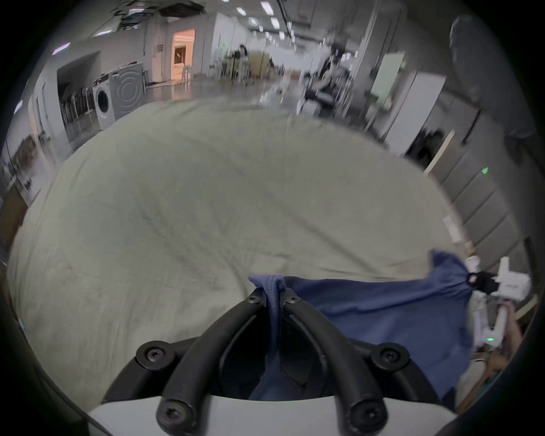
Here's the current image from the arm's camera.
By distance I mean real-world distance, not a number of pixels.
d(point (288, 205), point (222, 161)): 17.1 cm
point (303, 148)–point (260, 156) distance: 14.9 cm
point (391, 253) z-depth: 27.2 cm
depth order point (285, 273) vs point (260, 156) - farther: point (260, 156)
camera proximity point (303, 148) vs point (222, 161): point (222, 161)
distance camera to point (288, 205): 28.2 cm
